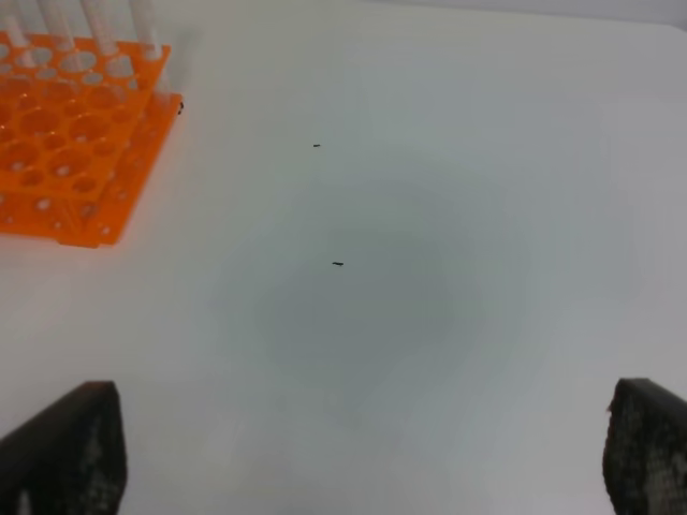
If I drew a straight line from the rack at (75,140) to the bare white table at (429,322), how long would it be?
=> about 27.9 cm
What's the distance between the surface at (13,146) and the surface at (150,403)?
=> about 20.0 cm
camera to the rack at (75,140) distance pls
=> about 46.6 cm
What's the z-distance of the bare white table at (429,322) from the camera?
=> about 44.2 cm
What's the camera-distance offset of the surface at (88,276) beyond the surface at (641,411)?
=> about 35.6 cm
